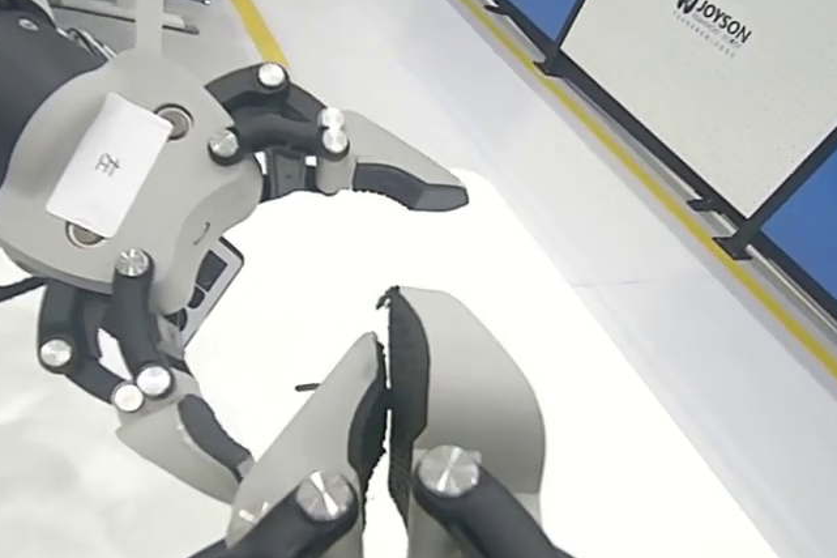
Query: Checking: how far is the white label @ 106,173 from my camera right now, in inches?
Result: 7.3 in
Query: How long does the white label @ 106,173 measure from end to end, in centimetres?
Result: 4.3 cm
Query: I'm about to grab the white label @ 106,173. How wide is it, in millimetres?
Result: 24 mm
